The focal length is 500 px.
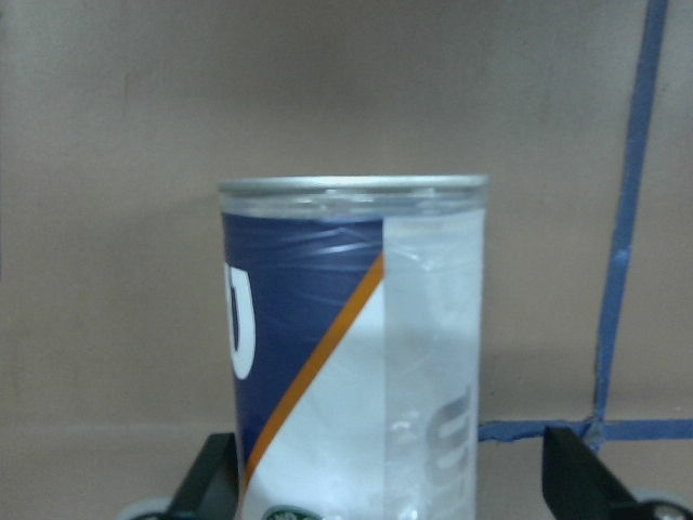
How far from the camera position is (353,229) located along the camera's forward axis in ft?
0.402

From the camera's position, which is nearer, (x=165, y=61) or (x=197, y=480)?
(x=197, y=480)

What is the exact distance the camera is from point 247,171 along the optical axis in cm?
17.8

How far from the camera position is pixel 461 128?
19.2 cm

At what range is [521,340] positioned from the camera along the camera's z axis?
21.0cm

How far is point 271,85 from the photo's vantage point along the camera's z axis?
0.175m

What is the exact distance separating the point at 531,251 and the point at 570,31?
8.7cm

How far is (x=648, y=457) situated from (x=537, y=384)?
73mm

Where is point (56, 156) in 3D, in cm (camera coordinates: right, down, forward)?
(-9.8, -3.3, 16.5)

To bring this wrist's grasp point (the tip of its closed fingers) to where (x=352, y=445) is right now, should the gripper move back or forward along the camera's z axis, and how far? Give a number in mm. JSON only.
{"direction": "back", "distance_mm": 34}

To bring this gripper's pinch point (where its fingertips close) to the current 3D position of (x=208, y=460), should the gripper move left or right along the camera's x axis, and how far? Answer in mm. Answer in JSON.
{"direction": "left", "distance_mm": 48}

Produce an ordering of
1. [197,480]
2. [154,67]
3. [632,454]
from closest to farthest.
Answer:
[197,480] → [154,67] → [632,454]

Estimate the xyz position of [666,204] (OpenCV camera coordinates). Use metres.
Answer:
(0.135, -0.023, 0.215)

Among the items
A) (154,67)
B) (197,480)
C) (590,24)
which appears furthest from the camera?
(590,24)

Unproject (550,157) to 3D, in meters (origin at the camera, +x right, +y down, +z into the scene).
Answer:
(0.079, -0.040, 0.201)

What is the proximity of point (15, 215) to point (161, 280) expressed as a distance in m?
0.051

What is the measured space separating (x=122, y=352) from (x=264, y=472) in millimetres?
79

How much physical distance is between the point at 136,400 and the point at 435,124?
0.493ft

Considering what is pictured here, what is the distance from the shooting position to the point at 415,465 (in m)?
0.130

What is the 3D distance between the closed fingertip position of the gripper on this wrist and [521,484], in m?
0.097

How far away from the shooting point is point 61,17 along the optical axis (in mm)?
159

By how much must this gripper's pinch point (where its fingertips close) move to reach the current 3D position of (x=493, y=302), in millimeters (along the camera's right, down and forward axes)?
(47, -41, 45)

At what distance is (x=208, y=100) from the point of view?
0.172 m

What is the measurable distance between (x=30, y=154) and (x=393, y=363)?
0.445ft

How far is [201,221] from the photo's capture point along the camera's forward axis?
0.177 meters

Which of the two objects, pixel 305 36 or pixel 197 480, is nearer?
pixel 197 480
